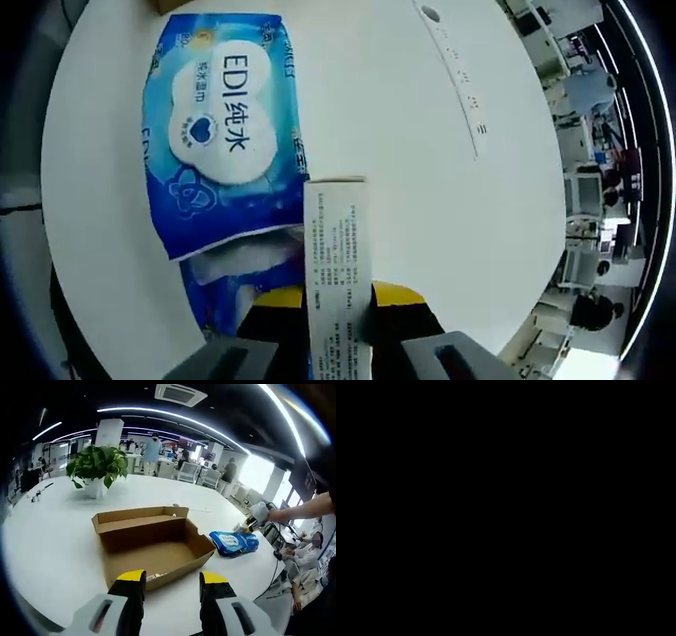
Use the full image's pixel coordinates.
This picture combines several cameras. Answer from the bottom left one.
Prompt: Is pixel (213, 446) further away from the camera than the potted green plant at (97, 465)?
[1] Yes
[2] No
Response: [1] Yes

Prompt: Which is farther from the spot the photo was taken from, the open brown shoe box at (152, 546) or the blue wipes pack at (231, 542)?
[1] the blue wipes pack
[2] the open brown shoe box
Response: [1] the blue wipes pack

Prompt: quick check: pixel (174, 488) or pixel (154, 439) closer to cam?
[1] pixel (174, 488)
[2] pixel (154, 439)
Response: [1] pixel (174, 488)

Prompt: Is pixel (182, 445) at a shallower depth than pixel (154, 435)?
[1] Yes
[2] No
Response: [2] No

